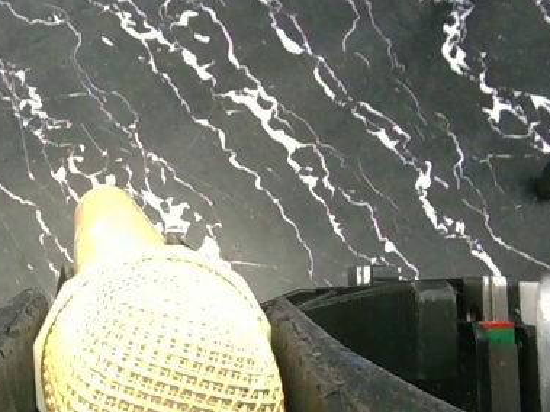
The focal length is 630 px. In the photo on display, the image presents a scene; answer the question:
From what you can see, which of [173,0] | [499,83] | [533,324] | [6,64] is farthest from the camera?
[499,83]

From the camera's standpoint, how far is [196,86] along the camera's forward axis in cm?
45.1

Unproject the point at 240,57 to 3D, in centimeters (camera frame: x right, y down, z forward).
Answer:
(-2.7, -10.8, 46.6)

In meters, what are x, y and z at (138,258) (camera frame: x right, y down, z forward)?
(-0.027, 0.011, 0.123)

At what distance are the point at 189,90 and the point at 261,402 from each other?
360 mm

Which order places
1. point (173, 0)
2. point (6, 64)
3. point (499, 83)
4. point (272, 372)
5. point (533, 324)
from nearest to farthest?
point (272, 372) → point (533, 324) → point (6, 64) → point (173, 0) → point (499, 83)

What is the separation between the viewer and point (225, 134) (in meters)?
0.443

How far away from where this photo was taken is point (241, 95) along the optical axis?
1.497 feet

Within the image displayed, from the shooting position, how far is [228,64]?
462mm

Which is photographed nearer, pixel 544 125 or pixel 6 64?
pixel 6 64

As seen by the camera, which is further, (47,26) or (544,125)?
(544,125)

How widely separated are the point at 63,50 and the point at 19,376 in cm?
37.7

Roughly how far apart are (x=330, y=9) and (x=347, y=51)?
3.8 cm

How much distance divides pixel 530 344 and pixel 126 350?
0.098m

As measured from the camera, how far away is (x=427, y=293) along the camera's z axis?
0.154 meters

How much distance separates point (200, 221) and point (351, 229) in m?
0.103

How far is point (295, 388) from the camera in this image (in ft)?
0.366

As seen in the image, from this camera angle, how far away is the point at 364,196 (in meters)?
0.451

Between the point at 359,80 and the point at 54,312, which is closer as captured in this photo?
the point at 54,312

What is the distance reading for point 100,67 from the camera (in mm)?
440

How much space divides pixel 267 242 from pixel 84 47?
193mm

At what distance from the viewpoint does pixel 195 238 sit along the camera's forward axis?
0.414 metres

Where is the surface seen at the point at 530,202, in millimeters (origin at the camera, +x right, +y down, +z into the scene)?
(176, -2, 476)
